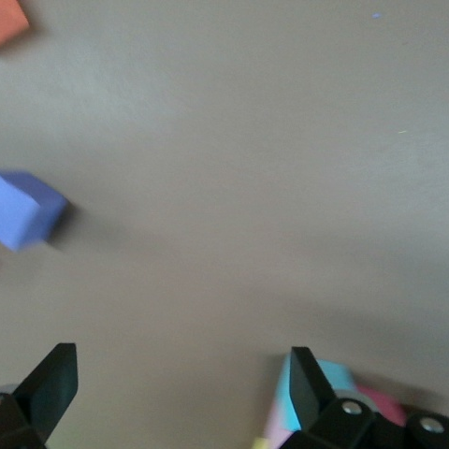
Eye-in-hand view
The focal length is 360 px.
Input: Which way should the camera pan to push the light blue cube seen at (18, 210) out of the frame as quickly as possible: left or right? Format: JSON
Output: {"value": "right"}
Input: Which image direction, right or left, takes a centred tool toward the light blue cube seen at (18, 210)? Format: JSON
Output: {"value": "left"}
